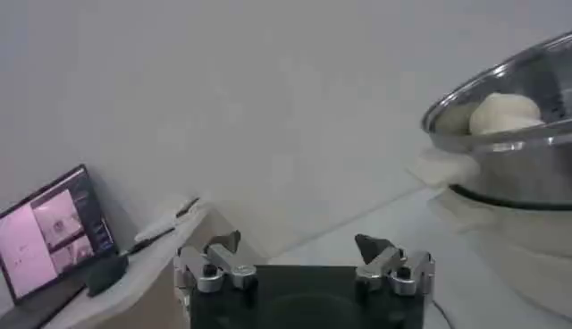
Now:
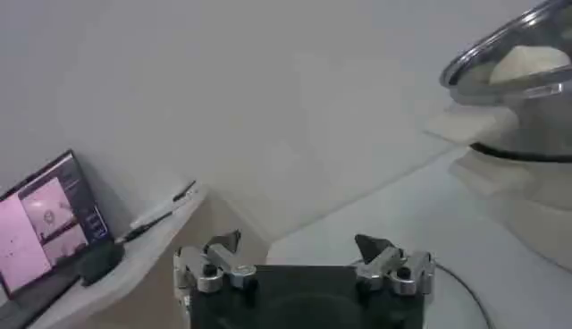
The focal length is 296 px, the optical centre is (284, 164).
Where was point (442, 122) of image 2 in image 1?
[420, 163]
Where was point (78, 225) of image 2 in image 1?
[85, 236]
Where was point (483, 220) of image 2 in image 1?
[464, 250]
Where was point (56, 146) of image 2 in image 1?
[65, 161]
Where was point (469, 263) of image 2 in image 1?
[448, 291]
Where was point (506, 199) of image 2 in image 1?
[479, 234]
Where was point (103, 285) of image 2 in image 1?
[108, 297]
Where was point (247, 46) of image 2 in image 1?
[251, 75]
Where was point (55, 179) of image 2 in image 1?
[67, 191]
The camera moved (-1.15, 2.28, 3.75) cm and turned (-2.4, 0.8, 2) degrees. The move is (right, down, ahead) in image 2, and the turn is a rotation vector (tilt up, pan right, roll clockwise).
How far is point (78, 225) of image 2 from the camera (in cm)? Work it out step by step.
In image 1: (85, 236)
Lens distortion: small
With the camera's turn undone = (85, 236) rotated by (2.4, -0.8, -2) degrees = (83, 231)
Shift in y = 231 − 225 = 6 px, too small to triangulate
Depth ≈ 73.3 cm
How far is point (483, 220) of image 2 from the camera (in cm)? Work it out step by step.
In image 1: (464, 250)
Lens distortion: small
With the camera's turn undone = (464, 250) rotated by (2.4, -0.8, -2) degrees = (459, 230)
Shift in x = 459 − 483 = -24 px
Pixels from centre = 459 − 284 = 175 px
Depth = (focal length × move right − pixels from centre × move ahead) / shift = (296 × (-1.15) − 175 × 3.75) / (-24) = (-340.4 − 656.25) / (-24) = -996.65 / (-24) = 41.5 cm
